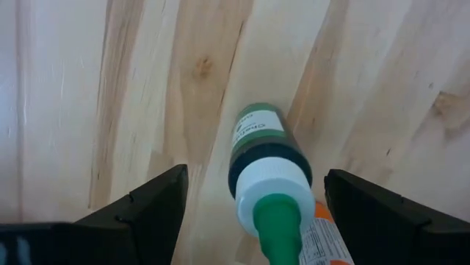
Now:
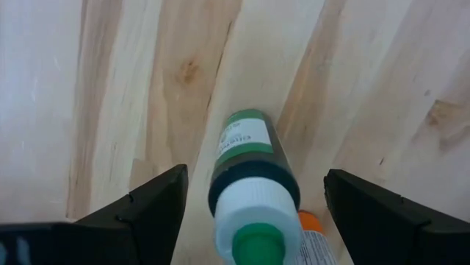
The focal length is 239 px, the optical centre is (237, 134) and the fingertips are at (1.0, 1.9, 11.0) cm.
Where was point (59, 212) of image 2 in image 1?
[81, 203]
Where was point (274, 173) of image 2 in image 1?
[286, 153]
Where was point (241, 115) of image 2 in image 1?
[254, 107]
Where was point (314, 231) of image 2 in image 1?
[323, 218]
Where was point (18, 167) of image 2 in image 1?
[45, 162]
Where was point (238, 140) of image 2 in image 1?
[253, 128]
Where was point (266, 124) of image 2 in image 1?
[278, 115]
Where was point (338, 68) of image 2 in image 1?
[344, 63]
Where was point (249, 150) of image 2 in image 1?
[263, 135]
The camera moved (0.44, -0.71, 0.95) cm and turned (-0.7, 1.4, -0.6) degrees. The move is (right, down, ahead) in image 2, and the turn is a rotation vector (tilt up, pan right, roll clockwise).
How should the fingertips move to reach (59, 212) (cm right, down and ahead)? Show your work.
In image 1: (81, 203)
Lens distortion: small, but there's too little parallax to triangulate reliably
Depth ≈ 18.5 cm
Right of the camera ≈ -14.0 cm
Down from the camera ≈ 6.1 cm
From the fingertips = (right, down, depth) − fingertips = (-14.0, 6.1, 18.5) − (1.0, 1.9, 11.0) = (-15.0, 4.2, 7.5) cm
If I closed now, would that point be between the fingertips? no
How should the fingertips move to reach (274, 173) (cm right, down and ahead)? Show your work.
In image 1: (286, 153)
Lens distortion: small
With the camera's turn undone = (286, 153) rotated by (0.7, -1.4, 0.6) degrees = (280, 150)
Shift in y = 150 − 173 = -23 px
Pixels from centre = 150 − 134 = 16 px
Depth = (focal length × move down − pixels from centre × move ahead) ÷ shift = (239 × (-0.71) − 16 × 0.95) ÷ (-23) = (-169.69 − 15.2) ÷ (-23) = -184.89 ÷ (-23) = 8.0 cm
Right of the camera = (x − centre x) × depth ÷ focal length = (274 − 237) × 8.0 ÷ 239 = 1.2 cm
Down from the camera = (y − centre y) × depth ÷ focal length = (173 − 134) × 8.0 ÷ 239 = 1.3 cm
From the fingertips = (right, down, depth) − fingertips = (1.2, 1.3, 8.0) − (1.0, 1.9, 11.0) = (0.2, -0.6, -3.0) cm
If I closed now, would that point be between the fingertips? maybe
